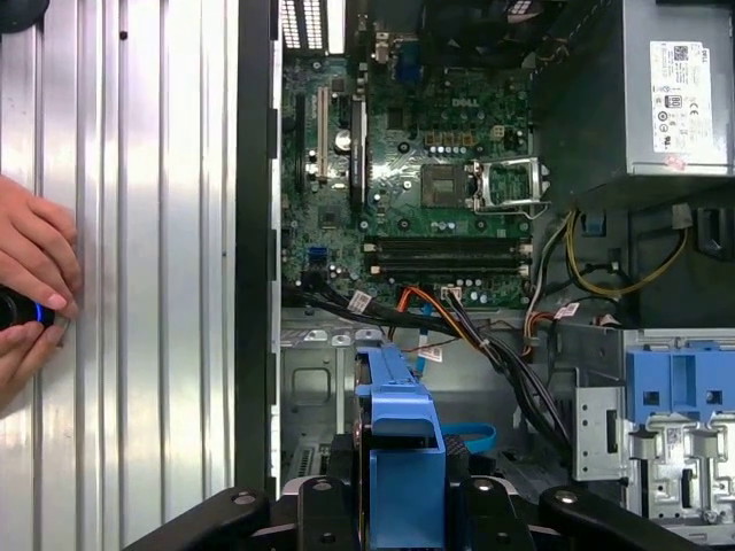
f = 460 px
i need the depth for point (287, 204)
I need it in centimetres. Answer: Its depth is about 43.1 centimetres.
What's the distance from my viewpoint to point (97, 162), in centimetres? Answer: The depth is 44.5 centimetres.
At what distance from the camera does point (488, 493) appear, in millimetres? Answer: Looks like 109 millimetres.
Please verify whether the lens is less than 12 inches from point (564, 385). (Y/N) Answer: N.
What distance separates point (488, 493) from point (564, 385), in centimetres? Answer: My estimate is 30.7 centimetres.
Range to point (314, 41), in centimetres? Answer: Approximately 41.7 centimetres.
